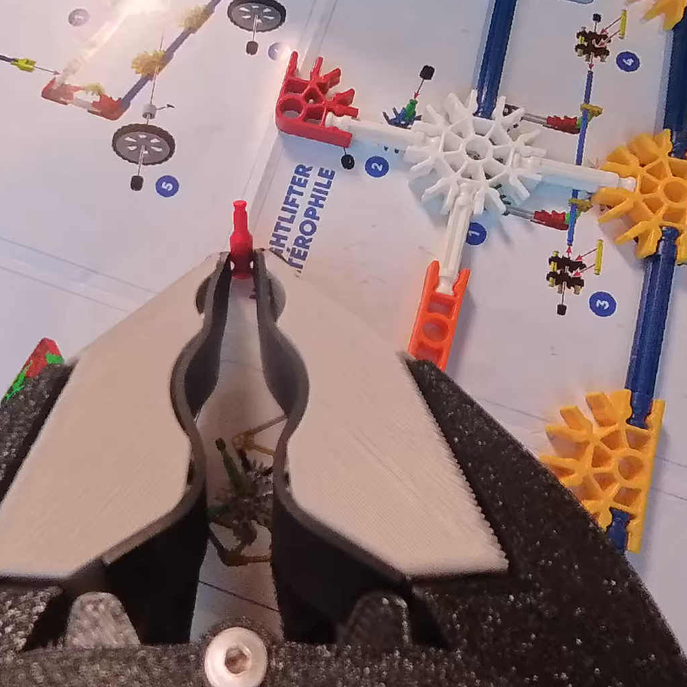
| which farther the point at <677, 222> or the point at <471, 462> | point at <677, 222> |
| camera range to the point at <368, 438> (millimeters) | 85 |
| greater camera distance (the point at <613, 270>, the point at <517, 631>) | point at <613, 270> |
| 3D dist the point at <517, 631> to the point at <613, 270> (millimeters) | 125 |
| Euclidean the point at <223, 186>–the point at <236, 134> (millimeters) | 18 |
